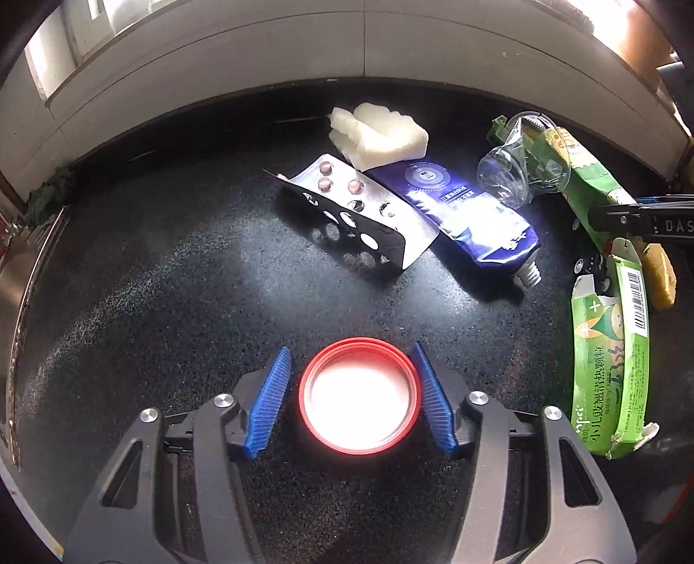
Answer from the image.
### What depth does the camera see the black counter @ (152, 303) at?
Approx. 140 mm.

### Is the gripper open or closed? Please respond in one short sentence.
The gripper is open, with its two fingers spread apart.

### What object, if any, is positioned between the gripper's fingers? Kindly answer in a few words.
A round red-rimmed lid

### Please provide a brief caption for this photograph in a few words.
Robotic gripper above a cluttered black countertop

